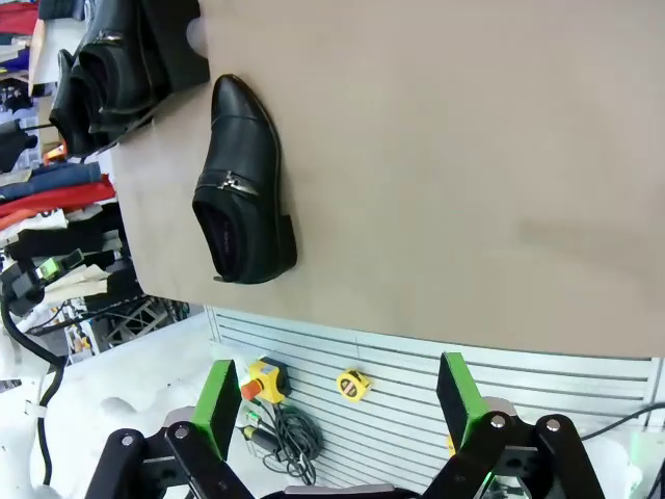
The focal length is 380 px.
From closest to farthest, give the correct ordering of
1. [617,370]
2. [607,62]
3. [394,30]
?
[607,62] < [394,30] < [617,370]

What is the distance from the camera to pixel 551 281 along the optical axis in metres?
0.291

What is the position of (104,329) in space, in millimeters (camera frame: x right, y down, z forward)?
(-2081, 668, 2991)

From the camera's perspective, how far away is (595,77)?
0.718 ft

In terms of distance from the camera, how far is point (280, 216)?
1.509ft

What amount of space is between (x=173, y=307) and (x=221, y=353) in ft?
7.487

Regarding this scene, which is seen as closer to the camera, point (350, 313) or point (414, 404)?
point (350, 313)

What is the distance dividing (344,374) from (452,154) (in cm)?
47.6

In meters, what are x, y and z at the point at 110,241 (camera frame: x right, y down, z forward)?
(-1.047, -0.068, 1.583)

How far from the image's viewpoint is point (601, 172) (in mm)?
239

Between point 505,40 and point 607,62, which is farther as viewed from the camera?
point 505,40

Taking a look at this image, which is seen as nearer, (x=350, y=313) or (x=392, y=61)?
(x=392, y=61)

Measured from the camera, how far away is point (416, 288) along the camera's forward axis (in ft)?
1.263

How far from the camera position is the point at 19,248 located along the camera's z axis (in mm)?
1261

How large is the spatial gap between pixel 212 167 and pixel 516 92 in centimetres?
34.0

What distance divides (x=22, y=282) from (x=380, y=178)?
606 mm

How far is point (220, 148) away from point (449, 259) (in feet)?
0.964

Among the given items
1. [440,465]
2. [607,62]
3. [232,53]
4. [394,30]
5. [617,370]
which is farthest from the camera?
[440,465]

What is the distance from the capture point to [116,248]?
1611 millimetres

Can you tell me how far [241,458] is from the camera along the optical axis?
3.649ft

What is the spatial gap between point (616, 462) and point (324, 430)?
0.614 metres

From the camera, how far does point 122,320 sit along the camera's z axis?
3.098 metres

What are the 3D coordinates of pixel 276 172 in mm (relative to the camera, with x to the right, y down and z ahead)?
(-67, -103, 453)
